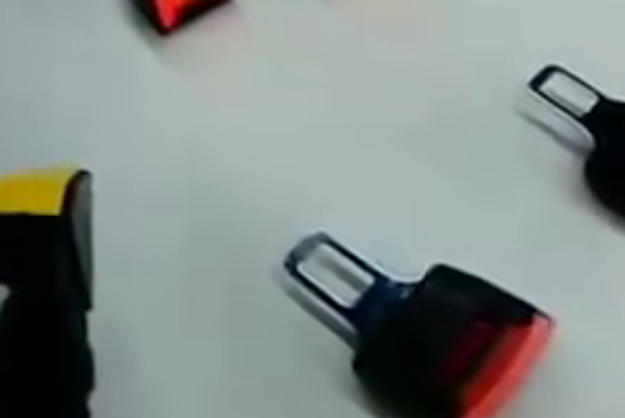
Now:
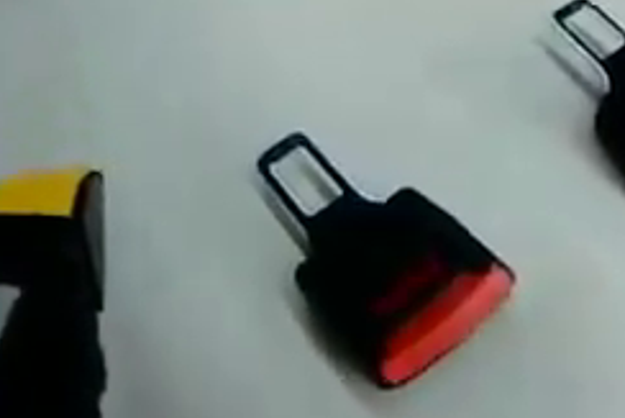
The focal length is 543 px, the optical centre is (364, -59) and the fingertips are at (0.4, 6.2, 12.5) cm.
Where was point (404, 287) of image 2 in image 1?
[460, 353]
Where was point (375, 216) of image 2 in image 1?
[414, 296]
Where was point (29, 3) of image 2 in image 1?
out of view
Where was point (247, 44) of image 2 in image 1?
[238, 151]
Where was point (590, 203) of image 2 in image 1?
[596, 247]
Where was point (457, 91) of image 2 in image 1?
[448, 168]
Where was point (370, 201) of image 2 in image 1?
[404, 282]
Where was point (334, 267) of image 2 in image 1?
[386, 350]
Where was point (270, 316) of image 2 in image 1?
[333, 406]
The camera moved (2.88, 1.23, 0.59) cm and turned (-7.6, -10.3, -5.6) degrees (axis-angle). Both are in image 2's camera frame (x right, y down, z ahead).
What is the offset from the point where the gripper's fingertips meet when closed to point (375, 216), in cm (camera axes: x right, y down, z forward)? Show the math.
In image 1: (414, 296)
Lens distortion: large, but it has little effect on this depth
Without the rotation = (414, 296) rotated by (7.6, 10.3, 5.6) degrees = (477, 216)
Parallax in x = 477 - 375 = 102 px
Pixels from centre = 477 - 364 = 113 px
Depth = (focal length × move right - pixels from centre × move ahead) / parallax = (543 × 2.88 - 113 × 0.59) / 102 = (1563.84 - 66.67) / 102 = 1497.17 / 102 = 14.7 cm
Right of the camera ≈ 0.3 cm
Down from the camera ≈ 8.2 cm
Offset = (right, down, depth) - fingertips = (0.3, 8.2, 14.7) - (0.4, 6.2, 12.5) = (-0.1, 2.0, 2.2) cm
Between the fingers? no
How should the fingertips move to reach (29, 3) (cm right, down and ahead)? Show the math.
In image 1: out of view, so can't triangulate
Estimated depth ≈ 25.4 cm
Right of the camera ≈ -18.2 cm
Down from the camera ≈ 3.4 cm
Offset = (right, down, depth) - fingertips = (-18.2, 3.4, 25.4) - (0.4, 6.2, 12.5) = (-18.6, -2.8, 12.9) cm
Between the fingers? no
